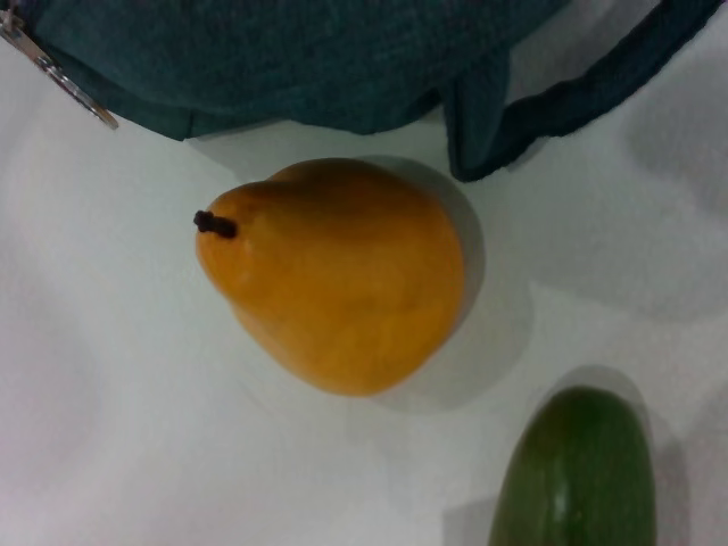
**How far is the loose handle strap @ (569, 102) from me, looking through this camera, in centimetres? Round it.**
22

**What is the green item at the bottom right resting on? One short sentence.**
It's resting on a white surface.

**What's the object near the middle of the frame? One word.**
Pear

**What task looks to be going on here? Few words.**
Unclear, maybe picking up produce

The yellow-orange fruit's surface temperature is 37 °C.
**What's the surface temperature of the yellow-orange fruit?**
37 °C

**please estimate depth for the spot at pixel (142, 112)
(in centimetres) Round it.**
24

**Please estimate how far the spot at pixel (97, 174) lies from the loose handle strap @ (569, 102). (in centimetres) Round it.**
19

